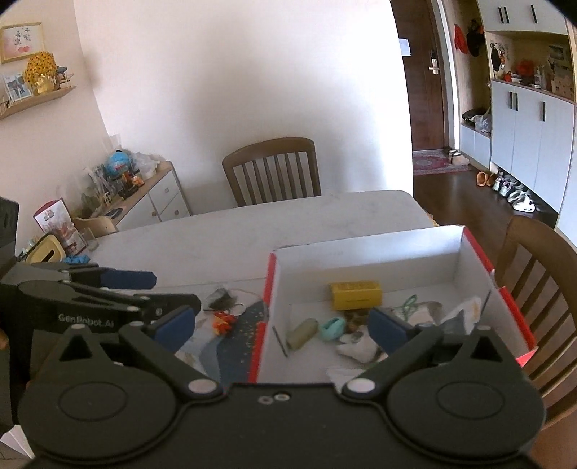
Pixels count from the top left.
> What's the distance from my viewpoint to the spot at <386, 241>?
about 13.4 inches
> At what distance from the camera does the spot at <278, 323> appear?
about 12.7 inches
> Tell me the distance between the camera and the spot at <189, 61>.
about 40.2 inches
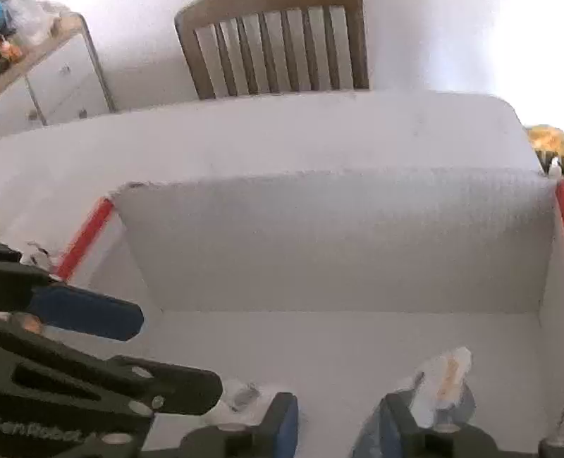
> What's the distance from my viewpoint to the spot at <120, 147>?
about 25.4 inches
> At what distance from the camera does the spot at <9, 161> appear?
about 28.4 inches
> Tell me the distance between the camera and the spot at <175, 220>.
about 13.1 inches
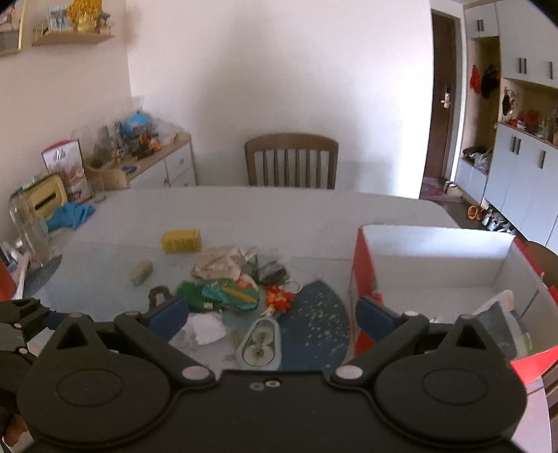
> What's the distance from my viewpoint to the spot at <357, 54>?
about 37.9 inches
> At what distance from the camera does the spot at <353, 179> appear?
about 52.6 inches
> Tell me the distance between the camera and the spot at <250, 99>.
about 45.6 inches
